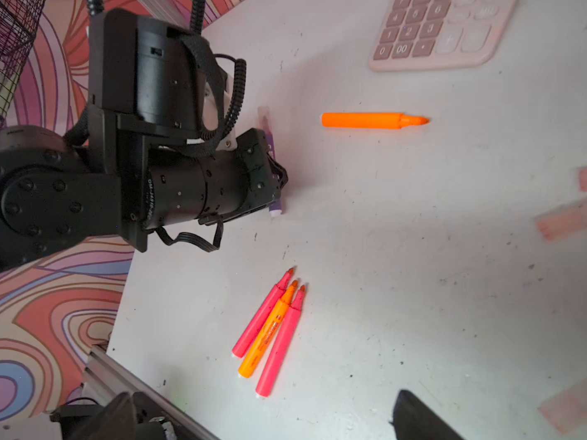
[request] If the camera turned away from the pink calculator by mistake, from which edge of the view would the pink calculator leave, left or right?
[reply] Right
[request] If someone wants to set a spoon beside the pink calculator on the side opposite the gripper, which side, right or left, in the camera's view should they use?
[reply] Right
